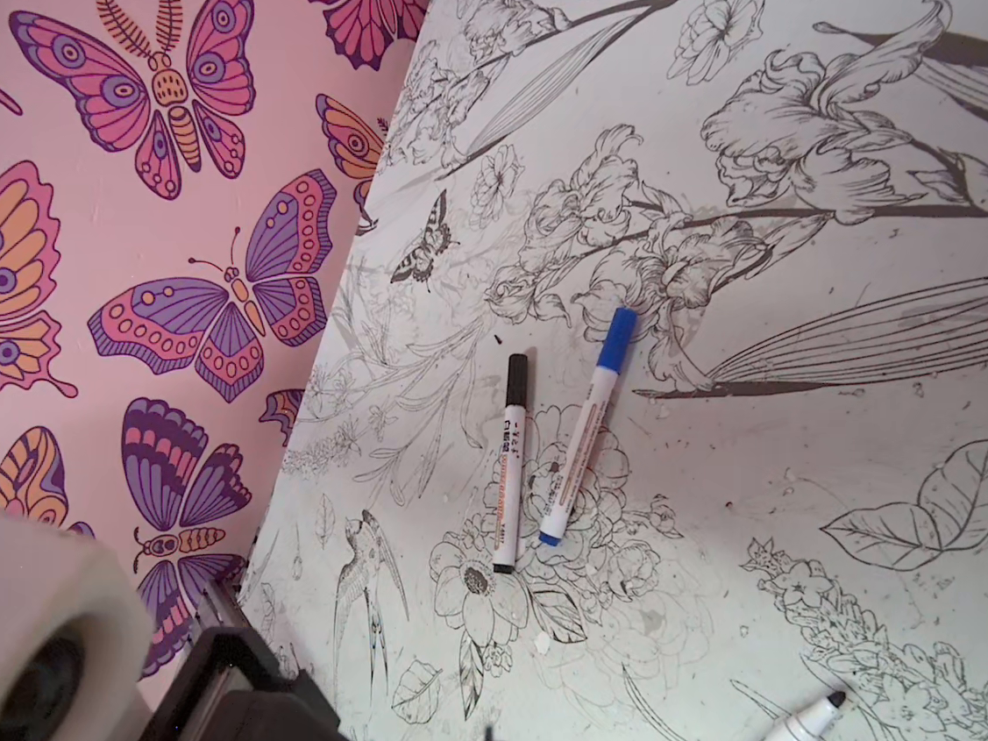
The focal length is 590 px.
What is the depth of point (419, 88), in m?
0.590
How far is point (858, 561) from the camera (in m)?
0.246
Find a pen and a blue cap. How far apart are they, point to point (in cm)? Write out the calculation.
Pen: at (555, 522), depth ≈ 34.9 cm
Blue cap: at (620, 336), depth ≈ 34.4 cm
Gap in the image plane ≈ 10.8 cm
Depth gap = 34.9 − 34.4 = 0.5 cm
Distance = √(gap in the image plane² + depth gap²) = √(10.8² + 0.5²) = 10.8 cm
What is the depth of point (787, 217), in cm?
29.6
